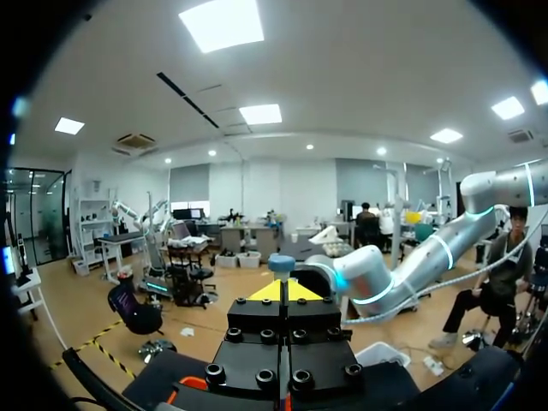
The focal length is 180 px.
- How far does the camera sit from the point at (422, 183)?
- Its depth is about 472 cm.
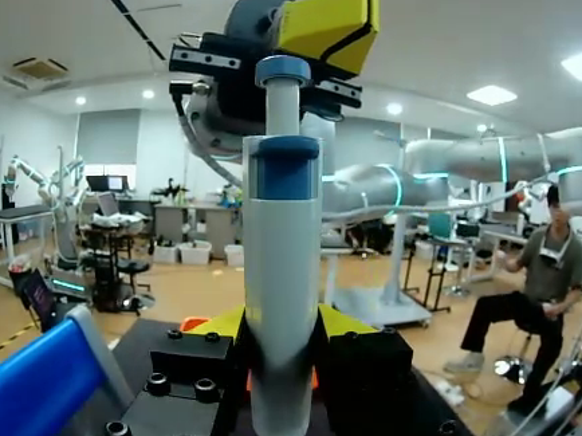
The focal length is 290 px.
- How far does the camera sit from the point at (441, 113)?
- Its depth is about 443 cm.
